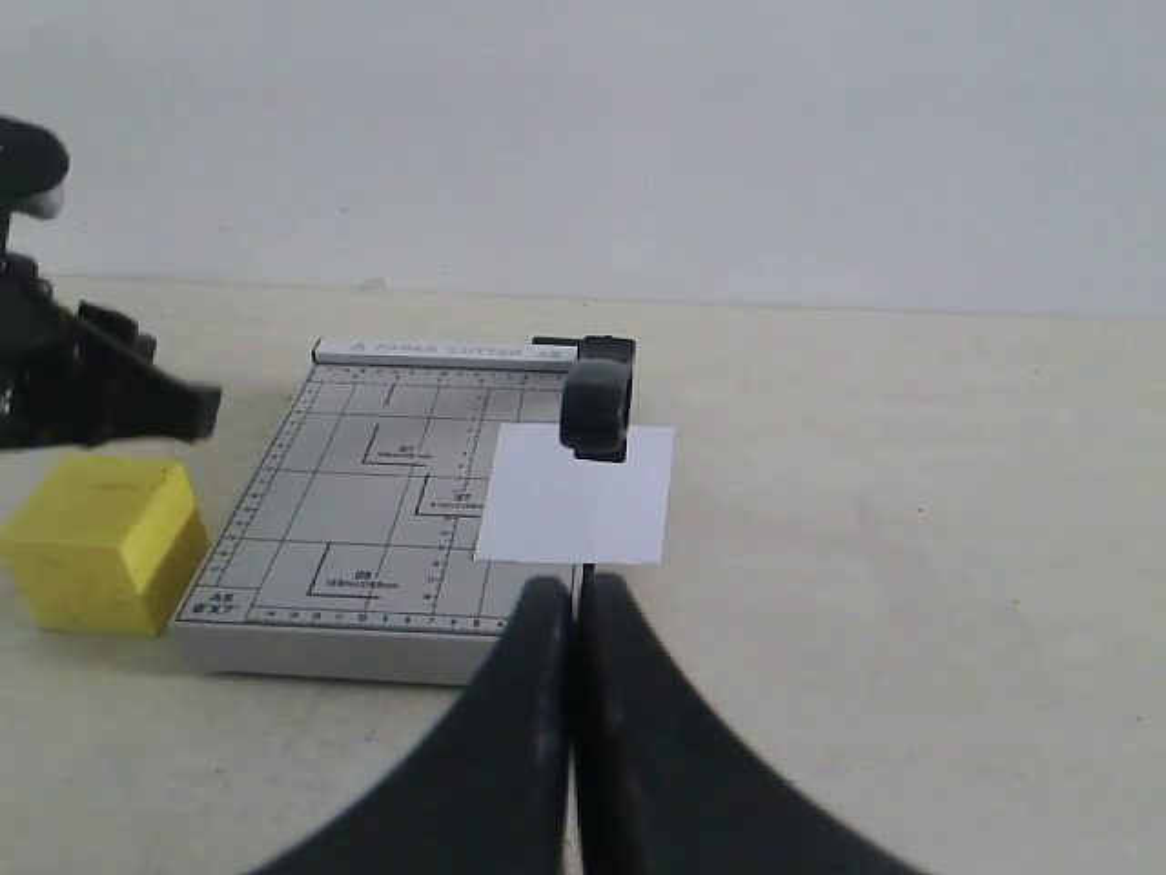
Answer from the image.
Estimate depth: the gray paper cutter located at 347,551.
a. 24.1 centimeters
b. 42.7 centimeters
b. 42.7 centimeters
